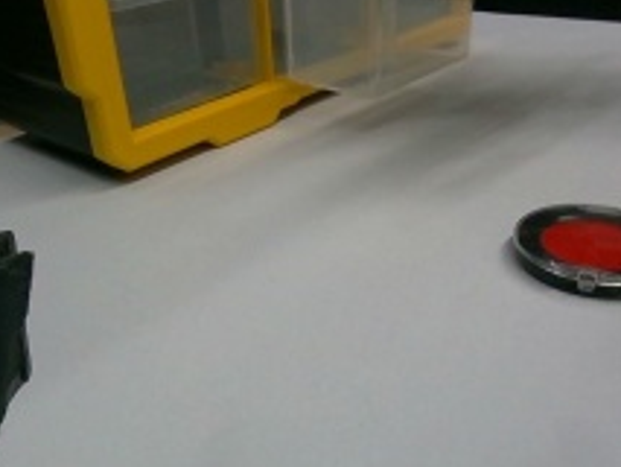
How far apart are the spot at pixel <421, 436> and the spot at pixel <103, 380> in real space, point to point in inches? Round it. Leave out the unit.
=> 4
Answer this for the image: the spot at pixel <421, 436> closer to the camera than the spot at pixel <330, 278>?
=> yes
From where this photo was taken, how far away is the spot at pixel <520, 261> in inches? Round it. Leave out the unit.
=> 10
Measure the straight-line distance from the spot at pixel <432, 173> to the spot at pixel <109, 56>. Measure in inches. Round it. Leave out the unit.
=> 7
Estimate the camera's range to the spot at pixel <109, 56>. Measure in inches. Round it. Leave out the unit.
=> 12
